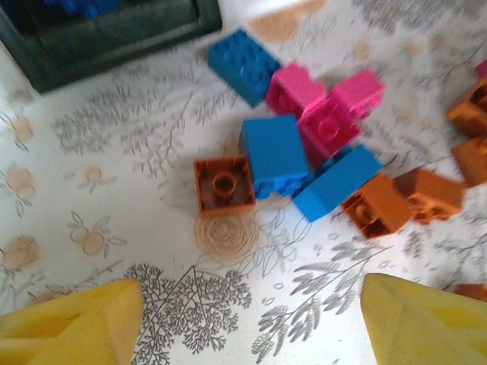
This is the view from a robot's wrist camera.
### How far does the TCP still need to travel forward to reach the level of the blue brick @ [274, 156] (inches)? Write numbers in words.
Three inches.

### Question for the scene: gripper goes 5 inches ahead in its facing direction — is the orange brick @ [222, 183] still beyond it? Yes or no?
No.

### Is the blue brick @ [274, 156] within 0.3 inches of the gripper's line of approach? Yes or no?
No.

